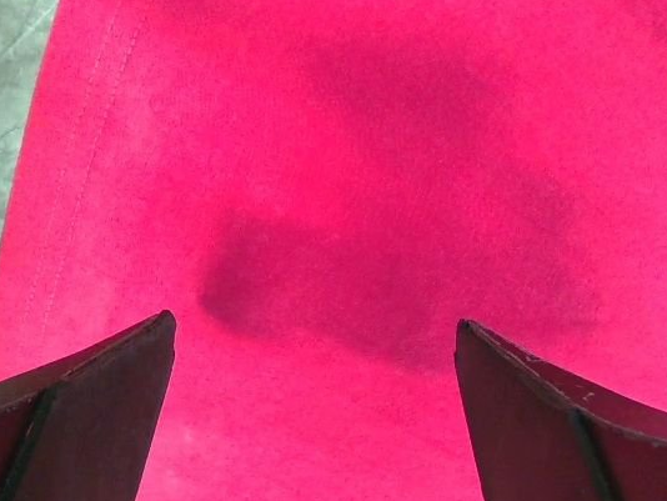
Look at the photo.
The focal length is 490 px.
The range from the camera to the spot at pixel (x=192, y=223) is 159 millimetres.
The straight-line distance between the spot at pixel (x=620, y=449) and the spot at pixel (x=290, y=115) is 119 millimetres.
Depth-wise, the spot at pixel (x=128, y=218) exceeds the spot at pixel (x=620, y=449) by 95 millimetres.
